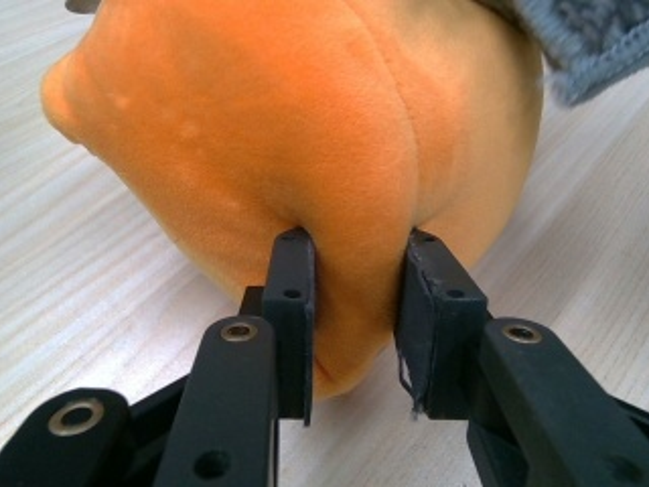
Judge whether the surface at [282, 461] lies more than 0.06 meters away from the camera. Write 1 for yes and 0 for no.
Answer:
1
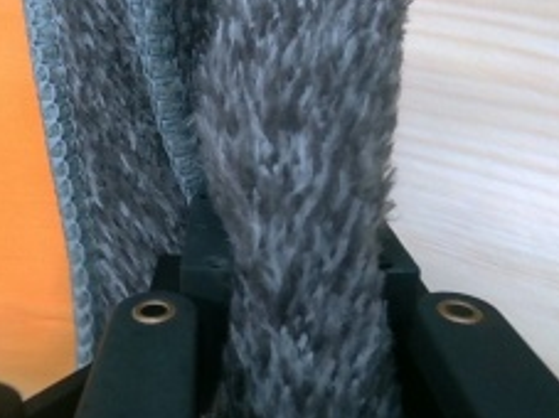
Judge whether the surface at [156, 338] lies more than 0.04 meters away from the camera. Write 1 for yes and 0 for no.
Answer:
1
